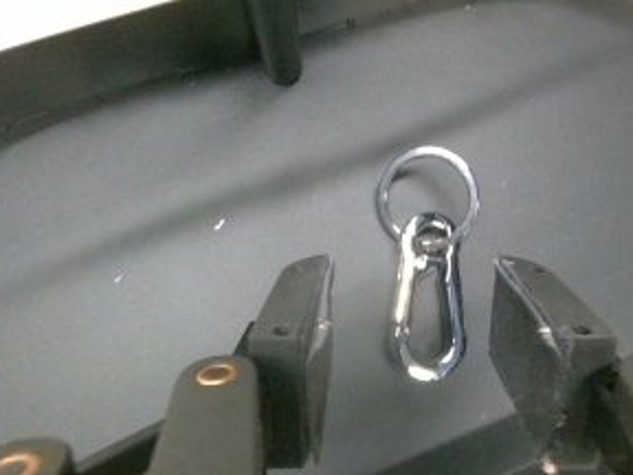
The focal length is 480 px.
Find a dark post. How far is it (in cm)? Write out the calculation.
Pixel: (278, 45)
Endpoints: (259, 44), (298, 39)
Size in the image = √((298 − 259)² + (44 − 39)²) = 39 px
Actual size ≈ 1.1 cm
Depth = focal length × actual size ÷ size in the image = 480 × 1.1 ÷ 39 = 13.5 cm
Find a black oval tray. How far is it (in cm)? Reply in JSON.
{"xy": [614, 133], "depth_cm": 15.8}
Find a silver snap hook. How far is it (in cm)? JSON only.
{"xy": [425, 324], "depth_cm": 14.6}
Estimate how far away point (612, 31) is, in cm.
16.2
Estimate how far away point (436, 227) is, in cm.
14.9
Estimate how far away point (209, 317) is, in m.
0.14
